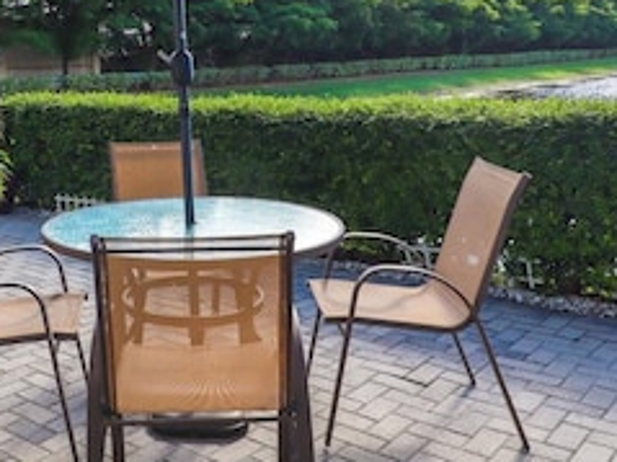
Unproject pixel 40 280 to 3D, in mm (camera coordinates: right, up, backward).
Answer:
(-1717, -314, -4802)

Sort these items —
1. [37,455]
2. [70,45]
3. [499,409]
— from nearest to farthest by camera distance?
[37,455] < [499,409] < [70,45]

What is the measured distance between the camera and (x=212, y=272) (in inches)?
76.1

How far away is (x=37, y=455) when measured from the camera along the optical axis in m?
2.77

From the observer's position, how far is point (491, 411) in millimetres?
3301

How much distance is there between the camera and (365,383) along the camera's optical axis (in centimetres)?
353

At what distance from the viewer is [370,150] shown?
4.97 metres

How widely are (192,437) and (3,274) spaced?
99.8 inches

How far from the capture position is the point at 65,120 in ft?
21.6

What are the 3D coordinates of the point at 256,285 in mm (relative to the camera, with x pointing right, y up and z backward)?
(-138, -126, -1955)

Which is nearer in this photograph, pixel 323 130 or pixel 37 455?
pixel 37 455

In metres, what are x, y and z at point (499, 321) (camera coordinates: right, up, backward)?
(0.96, -0.44, -4.42)

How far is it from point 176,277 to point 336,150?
3.27 m

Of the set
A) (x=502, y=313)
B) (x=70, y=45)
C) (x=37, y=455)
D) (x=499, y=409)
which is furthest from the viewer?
(x=70, y=45)

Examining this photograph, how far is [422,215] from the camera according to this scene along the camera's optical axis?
496cm

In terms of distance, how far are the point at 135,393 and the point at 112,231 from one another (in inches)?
34.3

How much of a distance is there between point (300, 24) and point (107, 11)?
28.3 feet

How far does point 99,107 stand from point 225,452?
4.25 m

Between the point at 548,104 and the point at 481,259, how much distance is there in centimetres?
219

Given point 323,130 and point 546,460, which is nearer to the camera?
point 546,460

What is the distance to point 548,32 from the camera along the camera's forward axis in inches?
1846

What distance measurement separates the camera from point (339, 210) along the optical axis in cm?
521

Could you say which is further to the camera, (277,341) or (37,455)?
(37,455)
